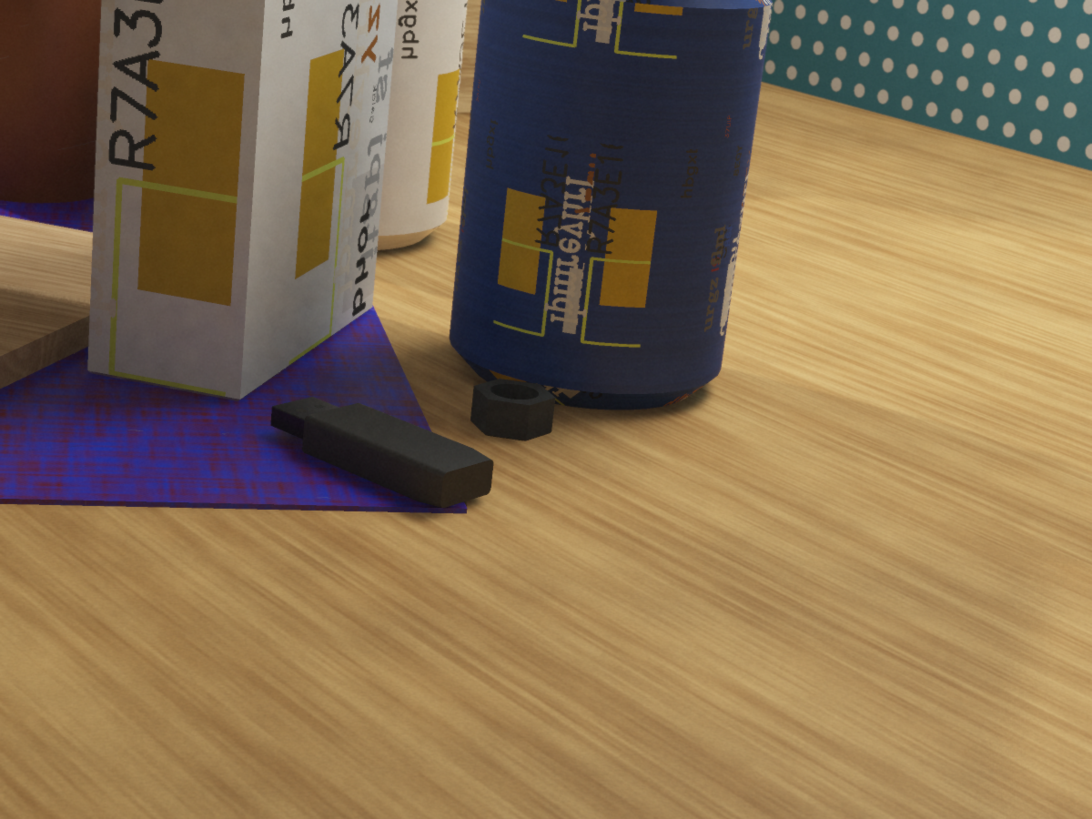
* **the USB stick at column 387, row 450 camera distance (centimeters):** 40.5
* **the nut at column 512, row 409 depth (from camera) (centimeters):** 44.5
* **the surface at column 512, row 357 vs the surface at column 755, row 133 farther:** surface at column 755, row 133
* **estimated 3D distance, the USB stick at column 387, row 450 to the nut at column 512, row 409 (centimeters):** 4.8
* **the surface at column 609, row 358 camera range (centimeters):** 46.4
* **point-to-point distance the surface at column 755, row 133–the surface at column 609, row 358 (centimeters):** 40.3
